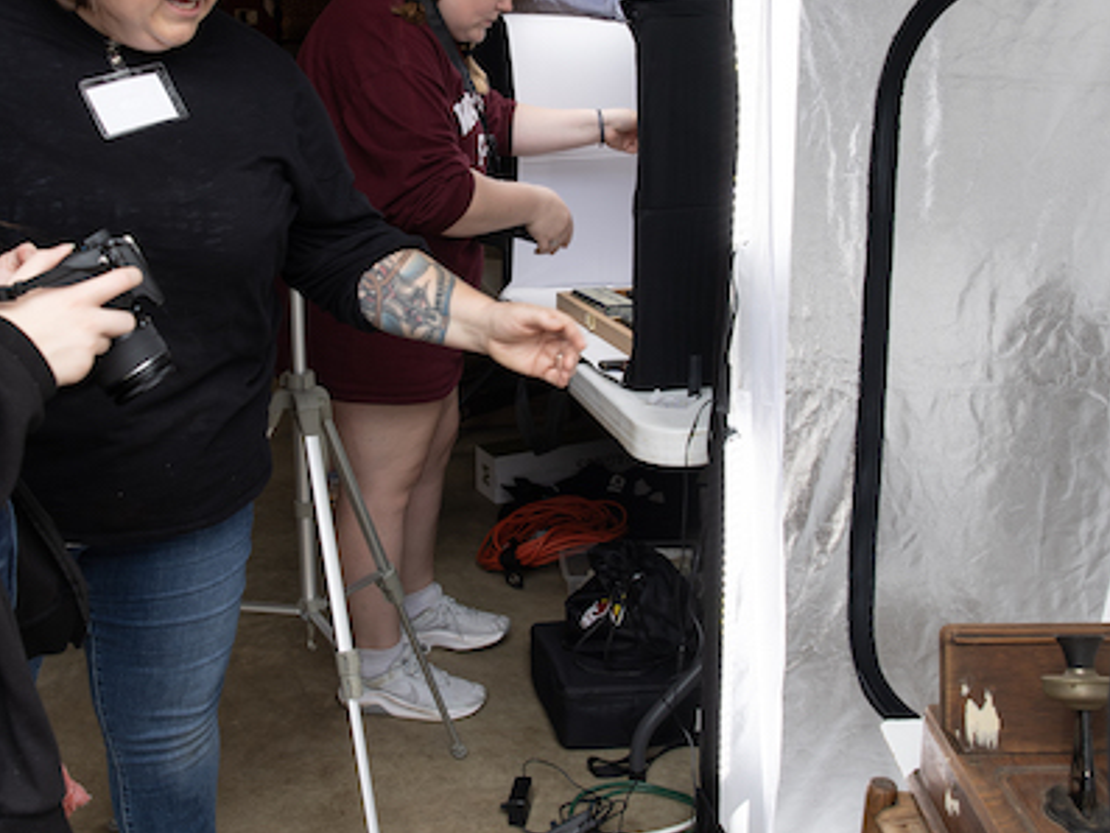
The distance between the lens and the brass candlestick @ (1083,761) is 1.38 metres.
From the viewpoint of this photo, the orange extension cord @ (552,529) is 3.22 metres away.
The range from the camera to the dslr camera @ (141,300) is 1.31 metres.
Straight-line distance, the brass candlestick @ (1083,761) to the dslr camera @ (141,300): 0.92 metres.
